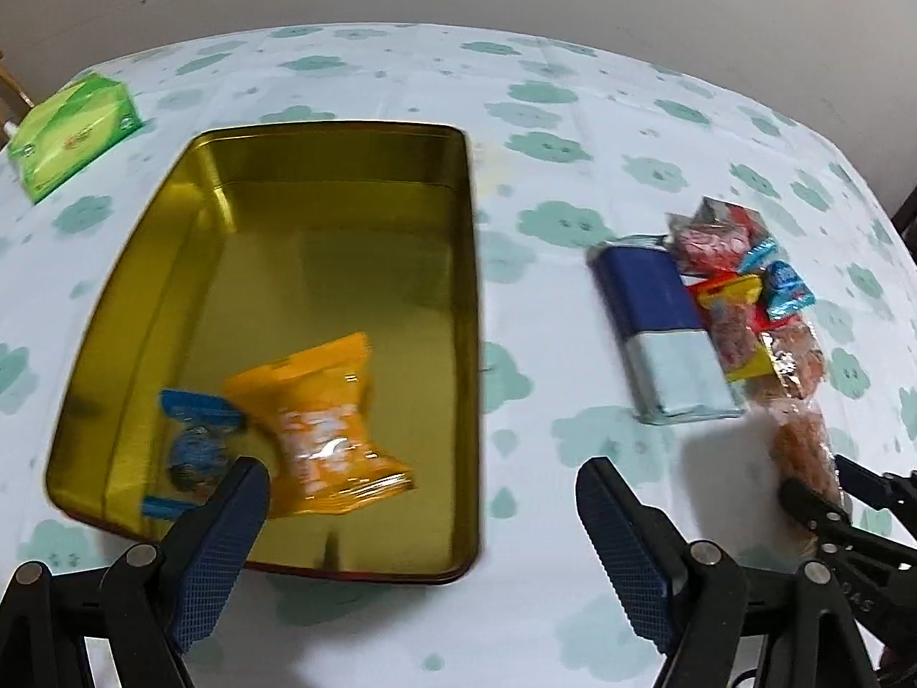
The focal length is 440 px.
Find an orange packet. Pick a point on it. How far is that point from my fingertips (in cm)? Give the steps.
Where the fingertips would meet: pixel (423, 459), depth ≈ 13.1 cm
Orange packet: pixel (303, 398), depth ≈ 17.3 cm
Forward = object depth - fingertip depth = 17.3 - 13.1 = 4.2 cm
Right of the fingertips ≈ -4.8 cm
Down from the fingertips ≈ -1.3 cm
Total distance = √(forward² + right² + down²) = √(4.2² + (-4.8)² + (-1.3)²) = 6.5 cm
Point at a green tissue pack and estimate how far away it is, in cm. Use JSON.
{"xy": [80, 121], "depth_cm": 27.5}
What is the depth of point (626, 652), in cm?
14.7
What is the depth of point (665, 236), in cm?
25.7
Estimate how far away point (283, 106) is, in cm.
34.1
